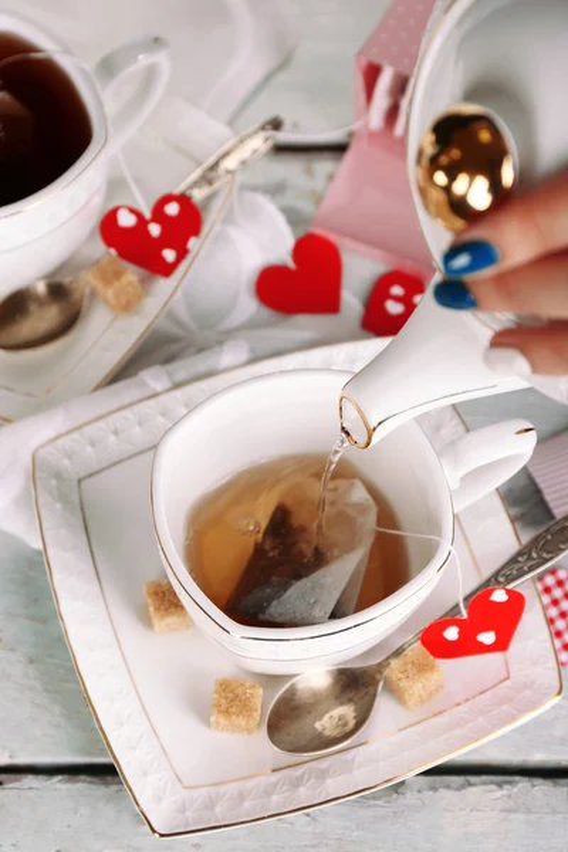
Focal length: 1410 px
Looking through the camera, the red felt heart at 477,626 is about 41.0 centimeters away.
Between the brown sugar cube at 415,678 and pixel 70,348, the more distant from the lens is pixel 70,348.
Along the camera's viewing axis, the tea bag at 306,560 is 43.7 centimeters out.
